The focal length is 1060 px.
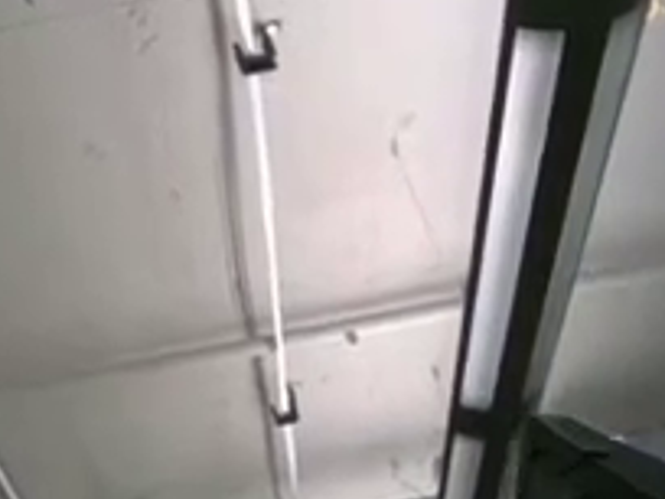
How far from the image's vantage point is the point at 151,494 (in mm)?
3840

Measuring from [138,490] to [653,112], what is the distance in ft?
7.028

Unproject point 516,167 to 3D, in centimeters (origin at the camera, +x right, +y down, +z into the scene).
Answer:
(29.3, -13.4, 184.0)

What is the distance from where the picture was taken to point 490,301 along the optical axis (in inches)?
84.48

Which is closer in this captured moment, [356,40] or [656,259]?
[356,40]

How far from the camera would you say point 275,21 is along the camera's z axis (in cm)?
246.2

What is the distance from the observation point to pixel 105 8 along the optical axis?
232.4 centimetres

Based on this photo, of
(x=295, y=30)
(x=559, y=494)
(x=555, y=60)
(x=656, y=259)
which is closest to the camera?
(x=559, y=494)

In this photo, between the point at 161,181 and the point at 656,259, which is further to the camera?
the point at 656,259

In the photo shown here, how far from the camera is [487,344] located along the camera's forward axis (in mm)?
2263

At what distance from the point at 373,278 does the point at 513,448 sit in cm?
80.6

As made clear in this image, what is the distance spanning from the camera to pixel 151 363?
10.863 ft

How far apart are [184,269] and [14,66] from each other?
2.826 feet

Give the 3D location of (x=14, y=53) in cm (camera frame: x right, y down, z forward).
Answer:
(-72.8, -45.0, 235.2)

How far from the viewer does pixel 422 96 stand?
2745 mm

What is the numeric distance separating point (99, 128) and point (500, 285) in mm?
1071

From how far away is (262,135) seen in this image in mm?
2712

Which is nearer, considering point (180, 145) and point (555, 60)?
point (555, 60)

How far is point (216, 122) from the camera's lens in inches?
104.22

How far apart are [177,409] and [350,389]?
58.4cm

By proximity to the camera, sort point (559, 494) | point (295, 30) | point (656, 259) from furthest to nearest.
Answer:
1. point (656, 259)
2. point (295, 30)
3. point (559, 494)

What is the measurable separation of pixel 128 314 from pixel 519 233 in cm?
150.2

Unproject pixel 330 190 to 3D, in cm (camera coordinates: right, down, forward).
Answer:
(-1.7, -15.8, 292.2)
